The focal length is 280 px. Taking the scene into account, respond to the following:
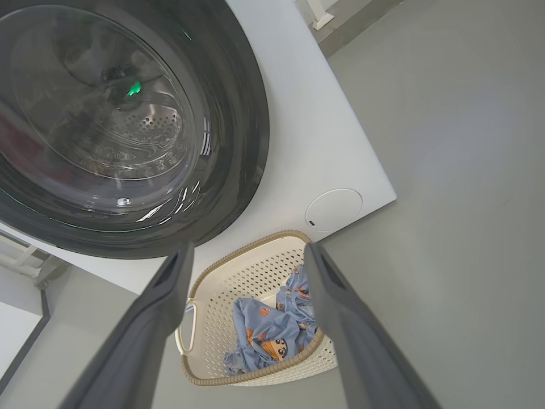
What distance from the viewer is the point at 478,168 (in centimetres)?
51.6

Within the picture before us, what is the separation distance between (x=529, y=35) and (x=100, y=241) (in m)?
0.940

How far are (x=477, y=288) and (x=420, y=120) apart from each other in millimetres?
384

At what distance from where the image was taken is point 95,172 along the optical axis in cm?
44.9

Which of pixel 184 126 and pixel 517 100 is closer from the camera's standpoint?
pixel 184 126

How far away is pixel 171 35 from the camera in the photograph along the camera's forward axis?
30.4 centimetres

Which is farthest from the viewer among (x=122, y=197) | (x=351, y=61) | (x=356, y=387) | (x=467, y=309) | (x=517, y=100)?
(x=351, y=61)

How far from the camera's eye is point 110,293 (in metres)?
1.034

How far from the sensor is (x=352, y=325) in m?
0.074

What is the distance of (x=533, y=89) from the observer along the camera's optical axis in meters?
0.539

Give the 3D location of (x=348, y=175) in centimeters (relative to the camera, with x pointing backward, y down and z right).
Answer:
(-49.2, -4.8, 12.8)

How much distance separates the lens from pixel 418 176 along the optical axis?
0.575 metres

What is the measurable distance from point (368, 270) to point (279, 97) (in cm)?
33.8

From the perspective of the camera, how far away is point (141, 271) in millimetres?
571

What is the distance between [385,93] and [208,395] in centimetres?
82.9

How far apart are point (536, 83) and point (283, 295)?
0.601m

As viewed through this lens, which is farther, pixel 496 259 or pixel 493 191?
pixel 493 191

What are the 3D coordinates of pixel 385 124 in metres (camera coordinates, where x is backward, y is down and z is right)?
(-0.710, -0.191, 0.271)

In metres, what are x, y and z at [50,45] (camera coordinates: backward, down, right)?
(-0.314, -0.198, -0.274)

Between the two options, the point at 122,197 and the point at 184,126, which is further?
the point at 122,197

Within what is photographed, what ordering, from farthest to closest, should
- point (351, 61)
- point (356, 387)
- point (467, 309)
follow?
point (351, 61) > point (467, 309) > point (356, 387)

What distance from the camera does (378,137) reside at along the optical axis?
698 millimetres

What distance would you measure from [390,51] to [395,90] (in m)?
0.201
